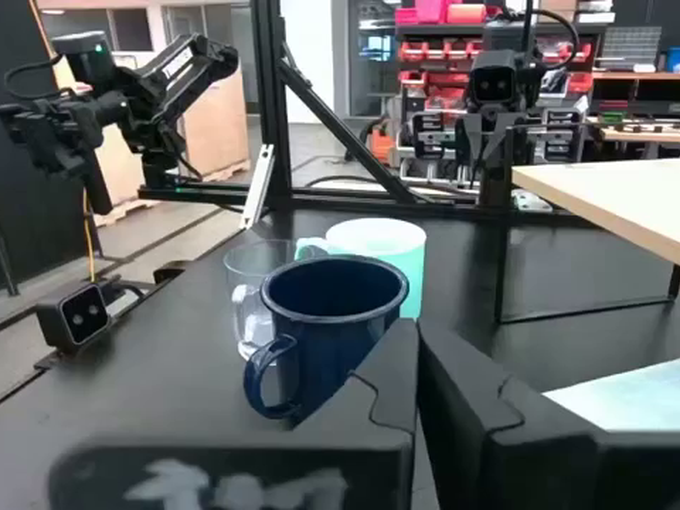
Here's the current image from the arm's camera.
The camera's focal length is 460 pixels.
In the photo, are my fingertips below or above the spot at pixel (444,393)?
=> In the photo, the fingertips are above the spot at pixel (444,393).
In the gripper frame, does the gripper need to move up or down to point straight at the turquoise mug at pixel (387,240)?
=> Shift down.
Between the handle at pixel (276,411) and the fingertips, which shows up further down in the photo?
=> In the photo, the handle at pixel (276,411) appears further down.
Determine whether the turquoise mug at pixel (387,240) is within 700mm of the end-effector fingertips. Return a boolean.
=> True
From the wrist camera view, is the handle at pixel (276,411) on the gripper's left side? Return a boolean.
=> True
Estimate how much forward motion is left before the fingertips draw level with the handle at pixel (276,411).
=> 141mm along the approach axis.
